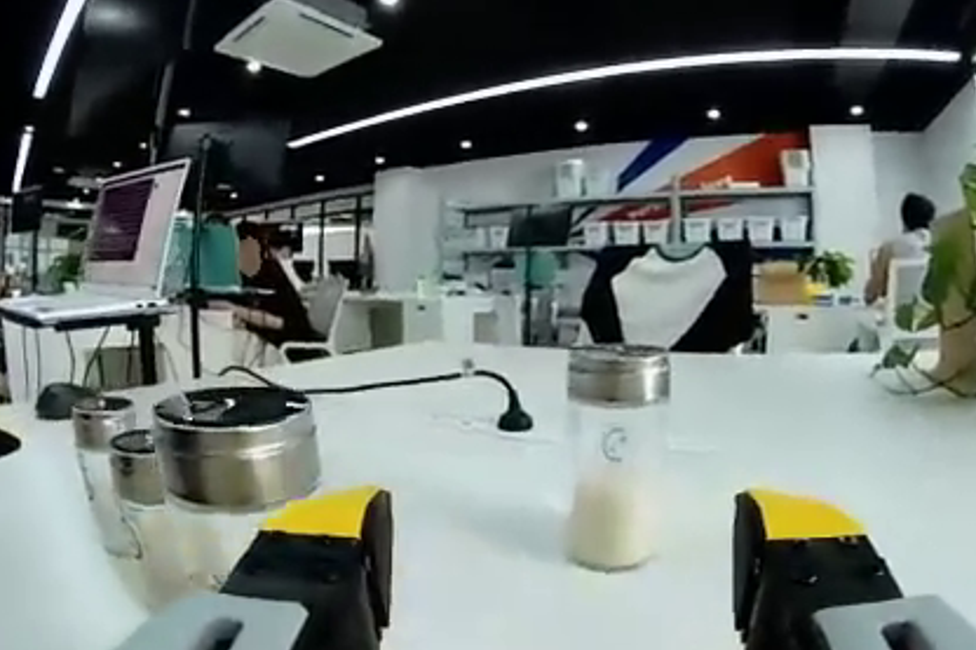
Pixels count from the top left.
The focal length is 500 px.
- breadth of the shiny metal cap near (606, 374): 29 mm.
- the shiny metal cap near (606, 374) length: 51 mm.
- farther item, the shiny metal cap near (606, 374) vs the laptop: The laptop.
